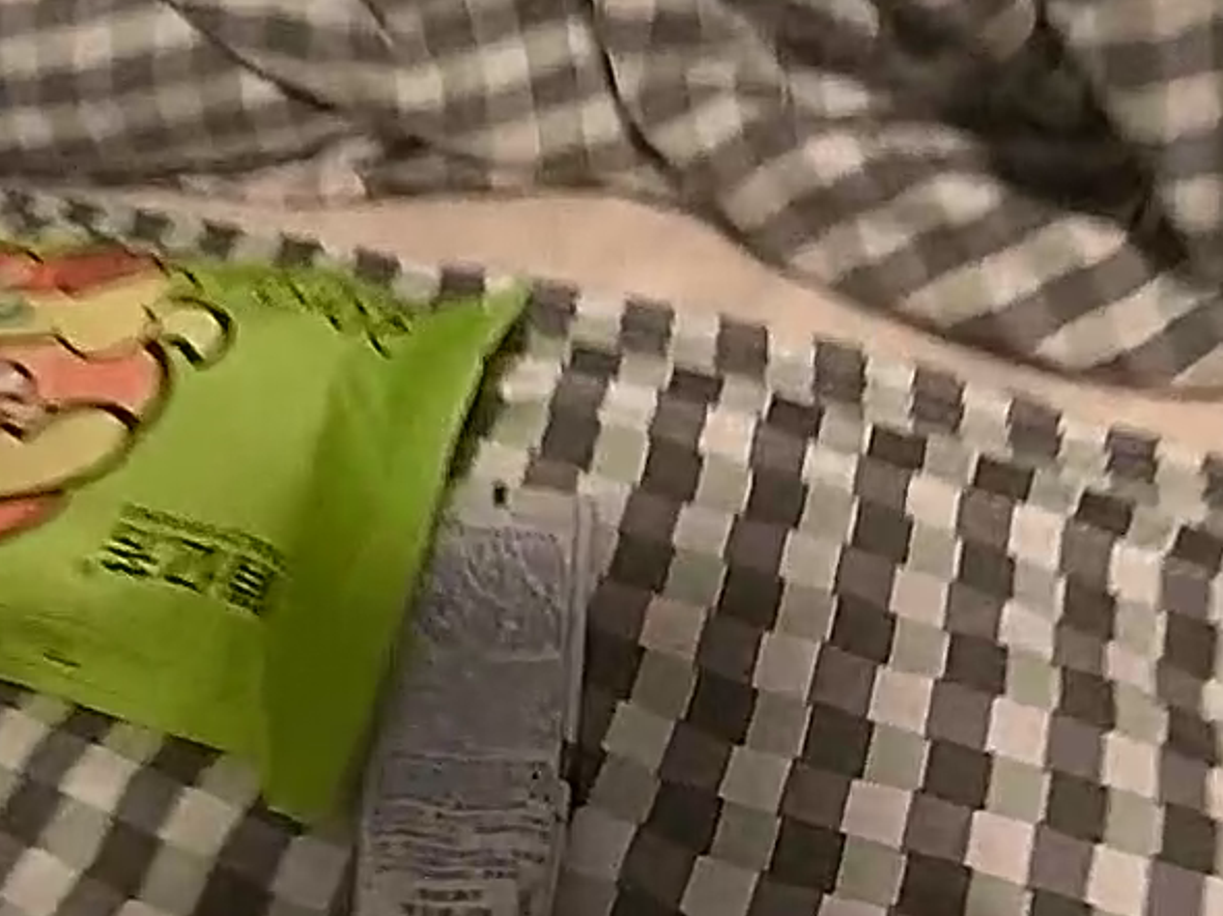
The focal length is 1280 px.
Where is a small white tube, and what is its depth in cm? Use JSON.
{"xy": [465, 861], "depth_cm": 16.8}
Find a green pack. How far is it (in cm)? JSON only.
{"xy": [112, 488], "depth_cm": 17.2}
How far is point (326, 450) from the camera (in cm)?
18.5
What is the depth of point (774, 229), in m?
0.250
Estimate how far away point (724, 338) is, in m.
0.236
